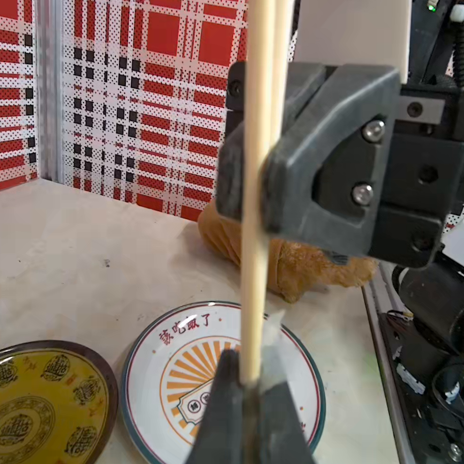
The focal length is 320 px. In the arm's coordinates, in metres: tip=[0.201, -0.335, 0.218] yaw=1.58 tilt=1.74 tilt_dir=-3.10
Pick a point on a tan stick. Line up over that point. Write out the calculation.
Tan stick: at (264, 71)
Where the gripper would land: (246, 366)
Gap right in the image ≈ -0.011 m (measured in the arm's xy plane; from this camera angle, the point appears right of the landing spot)
Gap up in the image ≈ -0.018 m (measured in the arm's xy plane; from this camera angle, the point appears above the landing spot)
Image right, in the arm's axes = (cos(yaw), sin(yaw)) = (cos(1.58), sin(1.58)) = (-0.009, 1.000)
Image up, in the arm's axes = (-sin(yaw), cos(yaw)) = (-1.000, -0.009)
Move = gap right · image right + gap up · image up = -0.011 · (-0.009, 1.000) + (-0.018) · (-1.000, -0.009) = (0.018, -0.011) m
Goal = tip + move = (0.201, -0.335) + (0.018, -0.011) = (0.219, -0.346) m
Length of the move = √(0.018² + (-0.011)²) = 0.021 m
Lined up before the move (within 0.02 m)? 0.021 ≥ 0.02, so no
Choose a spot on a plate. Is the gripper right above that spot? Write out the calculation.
Plate: at (24, 409)
Where the gripper would land: (246, 366)
Gap right in the image ≈ -0.157 m
Gap up in the image ≈ 0.130 m (measured in the arm's xy plane; from this camera angle, the point appears below the landing spot)
Image right, in the arm's axes = (cos(yaw), sin(yaw)) = (cos(1.58), sin(1.58)) = (-0.009, 1.000)
Image up, in the arm's axes = (-sin(yaw), cos(yaw)) = (-1.000, -0.009)
Move = gap right · image right + gap up · image up = -0.157 · (-0.009, 1.000) + 0.130 · (-1.000, -0.009) = (-0.129, -0.158) m
Goal = tip + move = (0.201, -0.335) + (-0.129, -0.158) = (0.072, -0.493) m
Length of the move = √((-0.129)² + (-0.158)²) = 0.204 m
Lined up (within 0.02 m)? 0.204 ≥ 0.02, so no
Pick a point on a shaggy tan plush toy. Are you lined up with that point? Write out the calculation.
Shaggy tan plush toy: at (302, 267)
Where the gripper would land: (246, 366)
Gap right in the image ≈ 0.103 m
Gap up in the image ≈ 0.313 m
Image right, in the arm's axes = (cos(yaw), sin(yaw)) = (cos(1.58), sin(1.58)) = (-0.009, 1.000)
Image up, in the arm's axes = (-sin(yaw), cos(yaw)) = (-1.000, -0.009)
Move = gap right · image right + gap up · image up = 0.103 · (-0.009, 1.000) + 0.313 · (-1.000, -0.009) = (-0.314, 0.100) m
Goal = tip + move = (0.201, -0.335) + (-0.314, 0.100) = (-0.113, -0.235) m
Length of the move = √((-0.314)² + 0.100²) = 0.330 m
Lined up (within 0.02 m)? 0.330 ≥ 0.02, so no
